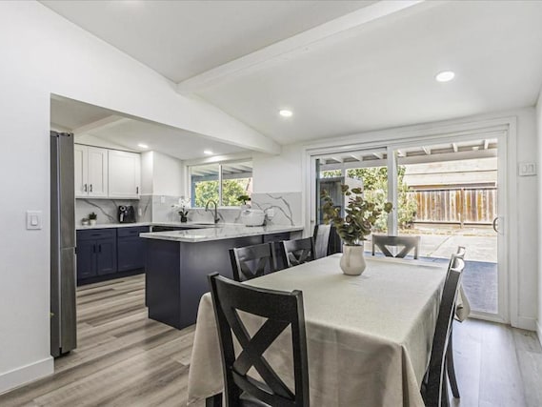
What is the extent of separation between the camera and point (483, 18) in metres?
1.98

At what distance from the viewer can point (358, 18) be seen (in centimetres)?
203

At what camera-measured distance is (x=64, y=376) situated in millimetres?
2095

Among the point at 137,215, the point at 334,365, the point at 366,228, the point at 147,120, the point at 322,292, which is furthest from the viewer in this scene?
the point at 137,215

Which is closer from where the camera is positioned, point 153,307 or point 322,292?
point 322,292

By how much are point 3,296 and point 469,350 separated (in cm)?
343

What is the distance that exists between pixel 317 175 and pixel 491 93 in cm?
222

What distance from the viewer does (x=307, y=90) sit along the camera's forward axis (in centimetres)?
310

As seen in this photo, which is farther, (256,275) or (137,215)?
(137,215)

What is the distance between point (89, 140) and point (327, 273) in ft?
15.4

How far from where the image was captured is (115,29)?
2.40 meters

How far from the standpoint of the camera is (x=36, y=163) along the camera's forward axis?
83.9 inches

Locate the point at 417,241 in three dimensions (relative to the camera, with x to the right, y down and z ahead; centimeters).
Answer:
(126, 33, 269)

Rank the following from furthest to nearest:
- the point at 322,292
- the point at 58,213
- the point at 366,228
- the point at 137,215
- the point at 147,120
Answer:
the point at 137,215, the point at 147,120, the point at 58,213, the point at 366,228, the point at 322,292

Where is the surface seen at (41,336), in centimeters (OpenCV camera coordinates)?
(-160, 93, 212)

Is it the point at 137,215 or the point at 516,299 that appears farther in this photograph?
the point at 137,215

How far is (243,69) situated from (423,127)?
213 cm

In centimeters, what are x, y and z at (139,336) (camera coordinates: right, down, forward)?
(-118, 119, 275)

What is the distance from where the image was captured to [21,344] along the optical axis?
2029 mm

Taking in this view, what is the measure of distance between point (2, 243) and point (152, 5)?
6.18ft

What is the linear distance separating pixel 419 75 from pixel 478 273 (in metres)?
2.29

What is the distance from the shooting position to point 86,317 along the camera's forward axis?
3188 mm

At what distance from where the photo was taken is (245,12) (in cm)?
217
